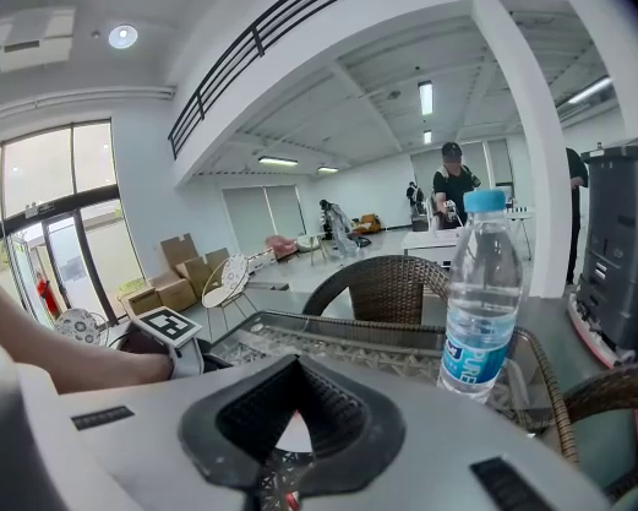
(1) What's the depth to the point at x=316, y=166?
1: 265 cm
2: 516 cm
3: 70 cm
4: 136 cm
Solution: 2
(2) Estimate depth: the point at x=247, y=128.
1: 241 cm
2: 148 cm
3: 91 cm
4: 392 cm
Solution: 1
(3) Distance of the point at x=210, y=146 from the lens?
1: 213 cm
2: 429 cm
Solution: 1
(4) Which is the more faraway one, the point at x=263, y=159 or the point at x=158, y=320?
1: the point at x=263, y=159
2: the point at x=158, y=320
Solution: 1
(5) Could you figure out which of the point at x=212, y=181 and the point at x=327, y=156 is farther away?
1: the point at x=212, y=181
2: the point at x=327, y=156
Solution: 2
